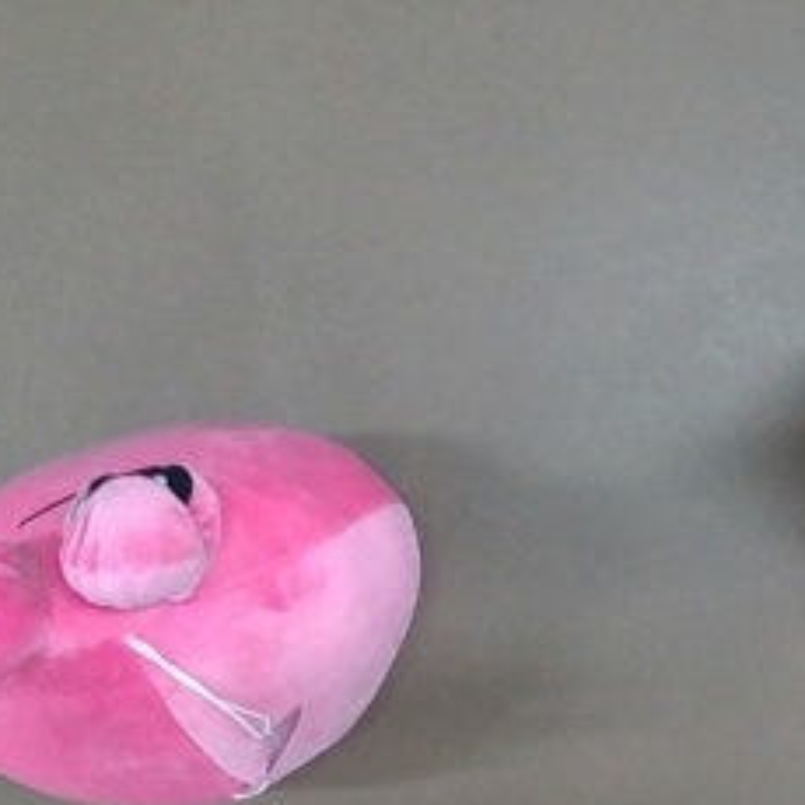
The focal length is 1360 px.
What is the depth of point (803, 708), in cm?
60.0
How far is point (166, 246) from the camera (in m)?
0.593
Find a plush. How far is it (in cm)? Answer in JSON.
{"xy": [162, 617], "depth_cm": 44.7}
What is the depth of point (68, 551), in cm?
41.3
